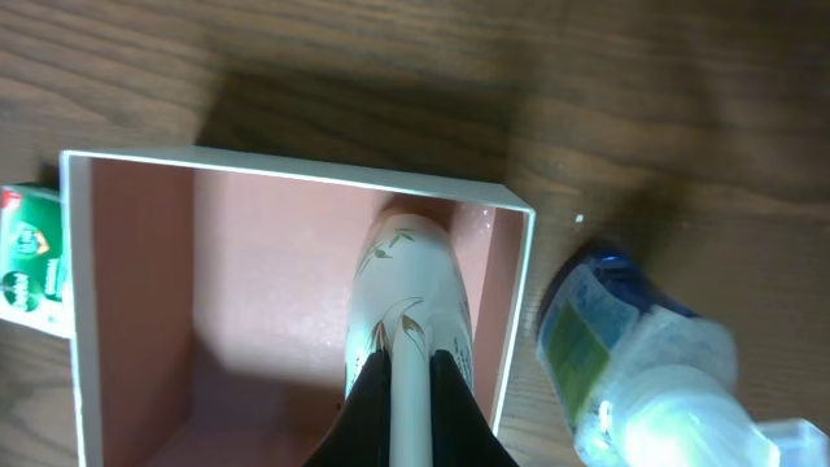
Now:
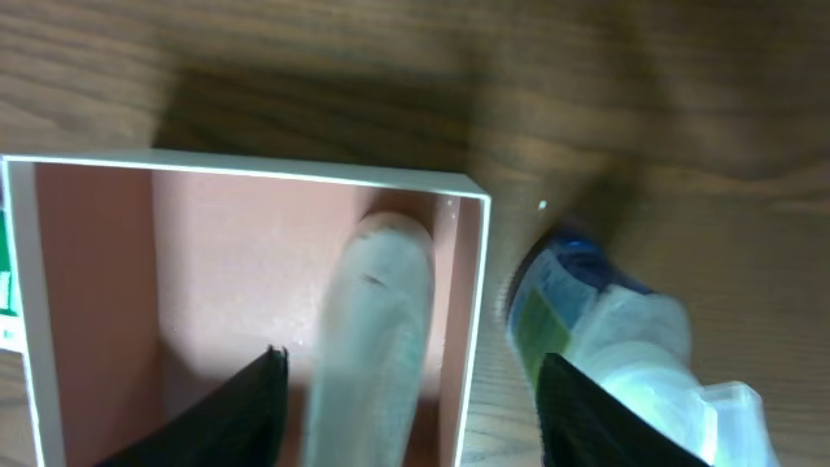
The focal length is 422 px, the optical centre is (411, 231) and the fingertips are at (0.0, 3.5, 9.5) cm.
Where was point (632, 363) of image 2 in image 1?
[677, 388]
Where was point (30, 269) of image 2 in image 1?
[81, 259]
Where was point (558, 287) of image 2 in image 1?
[595, 304]
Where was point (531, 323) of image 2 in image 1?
[564, 339]
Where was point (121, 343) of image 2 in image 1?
[158, 334]
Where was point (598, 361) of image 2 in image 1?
[640, 383]
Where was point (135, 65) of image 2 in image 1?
[184, 65]
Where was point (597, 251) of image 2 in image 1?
[632, 266]
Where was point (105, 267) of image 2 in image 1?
[148, 261]
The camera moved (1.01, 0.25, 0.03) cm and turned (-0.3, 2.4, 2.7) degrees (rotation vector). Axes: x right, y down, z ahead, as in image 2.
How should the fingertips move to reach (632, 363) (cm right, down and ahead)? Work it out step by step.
Match in image 1: (677, 388)
Lens distortion: small
With the camera's turn undone = (677, 388) rotated by (0.3, -2.4, -2.7) degrees = (659, 370)
Parallax in x = 659 - 632 = 27 px
Pixels from centre = 659 - 411 = 248 px
Depth = (focal length * move right - pixels from centre * move ahead) / parallax = (422 * 1.01 - 248 * 0.03) / 27 = (426.22 - 7.44) / 27 = 418.78 / 27 = 15.5 cm
Right of the camera = (x - centre x) * depth / focal length = (632 - 411) * 15.5 / 422 = 8.1 cm
Down from the camera = (y - centre y) * depth / focal length = (363 - 231) * 15.5 / 422 = 4.8 cm
Offset = (right, down, depth) - fingertips = (8.1, 4.8, 15.5) - (0.0, 3.5, 9.5) = (8.1, 1.3, 6.0) cm
If I closed now, would that point be between the fingertips? no
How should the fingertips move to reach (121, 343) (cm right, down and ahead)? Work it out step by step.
Match in image 1: (158, 334)
Lens distortion: small
With the camera's turn undone = (158, 334) rotated by (0.3, -2.4, -2.7) degrees = (139, 347)
Parallax in x = 139 - 121 = 18 px
Pixels from centre = 139 - 411 = -272 px
Depth = (focal length * move right - pixels from centre * move ahead) / parallax = (422 * 1.01 - (-272) * 0.03) / 18 = (426.22 - (-8.16)) / 18 = 434.38 / 18 = 24.1 cm
Right of the camera ≈ -16.8 cm
Down from the camera ≈ 6.4 cm
Offset = (right, down, depth) - fingertips = (-16.8, 6.4, 24.1) - (0.0, 3.5, 9.5) = (-16.8, 2.9, 14.6) cm
If I closed now, would that point be between the fingertips? no
